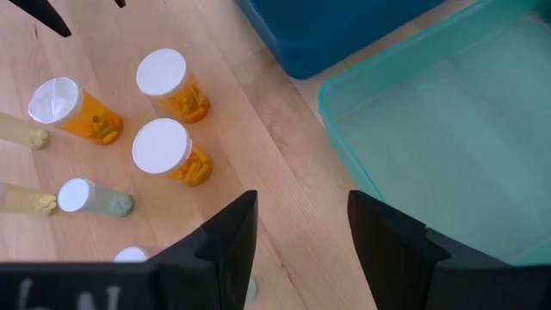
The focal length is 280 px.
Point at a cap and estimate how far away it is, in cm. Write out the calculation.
Position in the image: (161, 147)
Edges: (133, 160), (186, 133)
Size in pixels = √((186 − 133)² + (160 − 133)²) = 59 px
Real size ≈ 4.3 cm
Depth = focal length × real size ÷ size in pixels = 280 × 4.3 ÷ 59 = 20.4 cm
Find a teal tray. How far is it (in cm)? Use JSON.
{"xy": [435, 111], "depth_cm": 25.1}
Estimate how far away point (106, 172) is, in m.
0.276
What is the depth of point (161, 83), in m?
0.221
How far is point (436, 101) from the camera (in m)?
0.253
